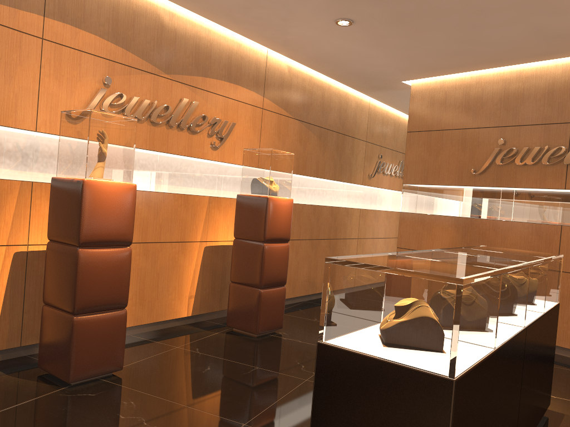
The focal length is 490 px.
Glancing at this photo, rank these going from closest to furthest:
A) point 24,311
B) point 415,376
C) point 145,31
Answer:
point 415,376 → point 24,311 → point 145,31

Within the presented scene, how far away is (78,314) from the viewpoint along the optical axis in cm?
354

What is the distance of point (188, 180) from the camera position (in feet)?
17.4

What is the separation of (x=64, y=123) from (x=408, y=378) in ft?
10.1

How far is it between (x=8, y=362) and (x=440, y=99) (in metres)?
5.81

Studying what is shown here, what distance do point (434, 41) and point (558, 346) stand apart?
363 centimetres

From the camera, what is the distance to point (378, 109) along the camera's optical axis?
8687 mm

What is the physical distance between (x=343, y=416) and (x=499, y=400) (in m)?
0.86

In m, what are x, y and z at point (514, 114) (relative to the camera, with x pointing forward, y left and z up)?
(5.96, -2.77, 1.19)

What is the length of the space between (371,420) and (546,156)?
186 inches

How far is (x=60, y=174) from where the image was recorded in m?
3.72

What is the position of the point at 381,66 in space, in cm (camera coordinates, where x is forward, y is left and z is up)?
(640, -125, 191)

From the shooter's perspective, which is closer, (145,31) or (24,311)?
(24,311)

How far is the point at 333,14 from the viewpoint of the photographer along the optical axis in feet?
15.7

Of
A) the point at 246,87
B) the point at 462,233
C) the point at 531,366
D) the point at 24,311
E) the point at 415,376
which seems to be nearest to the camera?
the point at 415,376

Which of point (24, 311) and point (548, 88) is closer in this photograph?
point (24, 311)

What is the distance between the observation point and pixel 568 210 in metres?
5.49

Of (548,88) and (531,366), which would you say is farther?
(548,88)

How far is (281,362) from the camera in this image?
14.6 ft

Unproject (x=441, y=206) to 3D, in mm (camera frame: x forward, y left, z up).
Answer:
(6627, -2103, 93)

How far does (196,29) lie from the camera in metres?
5.23

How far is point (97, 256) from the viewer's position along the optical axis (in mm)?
3596

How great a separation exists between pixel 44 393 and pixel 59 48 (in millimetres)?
2699
